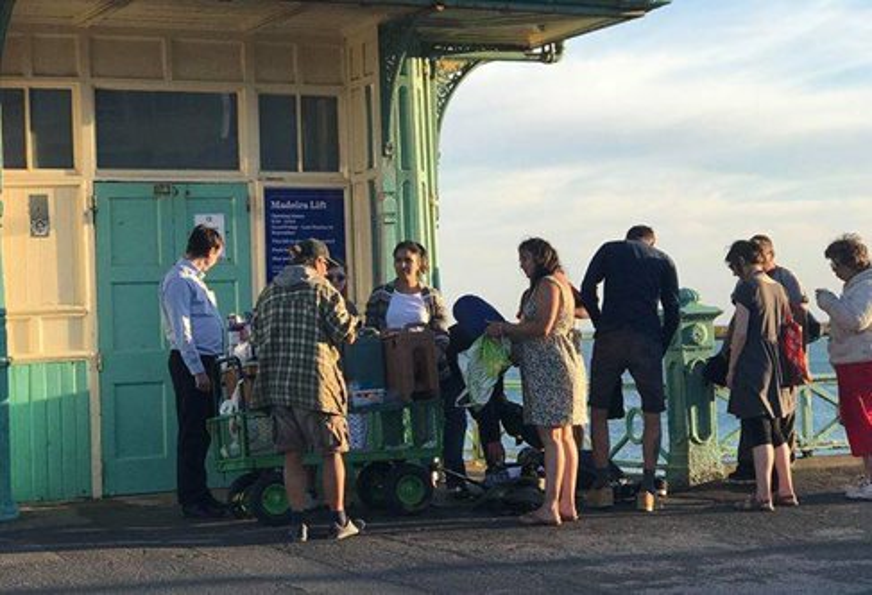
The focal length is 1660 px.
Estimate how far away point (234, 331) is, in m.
10.508
